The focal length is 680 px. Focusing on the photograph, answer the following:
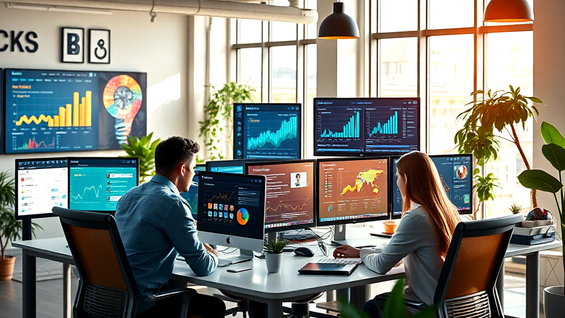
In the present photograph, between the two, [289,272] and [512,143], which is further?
[512,143]

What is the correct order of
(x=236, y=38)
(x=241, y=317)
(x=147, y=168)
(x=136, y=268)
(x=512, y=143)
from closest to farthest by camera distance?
(x=136, y=268) → (x=241, y=317) → (x=512, y=143) → (x=147, y=168) → (x=236, y=38)

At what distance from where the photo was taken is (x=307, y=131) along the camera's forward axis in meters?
8.73

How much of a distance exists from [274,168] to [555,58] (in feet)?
10.2

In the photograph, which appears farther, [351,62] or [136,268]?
[351,62]

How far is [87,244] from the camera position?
125 inches

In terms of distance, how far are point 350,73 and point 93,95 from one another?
3.18 metres

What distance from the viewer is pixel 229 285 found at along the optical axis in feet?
10.3

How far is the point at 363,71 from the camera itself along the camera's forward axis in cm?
783

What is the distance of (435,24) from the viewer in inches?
286

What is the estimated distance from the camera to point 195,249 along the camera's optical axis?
10.6 ft

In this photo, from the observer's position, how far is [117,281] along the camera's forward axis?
10.4 feet

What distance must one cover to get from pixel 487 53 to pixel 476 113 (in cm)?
158

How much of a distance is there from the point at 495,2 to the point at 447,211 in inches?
71.4

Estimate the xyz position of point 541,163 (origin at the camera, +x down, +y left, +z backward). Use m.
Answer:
(0.04, -2.19, -5.76)

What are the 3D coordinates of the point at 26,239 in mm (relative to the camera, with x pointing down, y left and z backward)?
(521, 1665, -4440)

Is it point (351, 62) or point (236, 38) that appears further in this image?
point (236, 38)

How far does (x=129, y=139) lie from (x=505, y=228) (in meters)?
5.87

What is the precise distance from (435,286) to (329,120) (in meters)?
2.68

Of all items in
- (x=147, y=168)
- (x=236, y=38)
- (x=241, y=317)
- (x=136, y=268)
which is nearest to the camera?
(x=136, y=268)

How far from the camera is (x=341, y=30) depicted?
5.33 meters

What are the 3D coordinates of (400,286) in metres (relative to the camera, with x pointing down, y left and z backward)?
(0.22, -0.20, -1.17)

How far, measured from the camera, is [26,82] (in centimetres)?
783
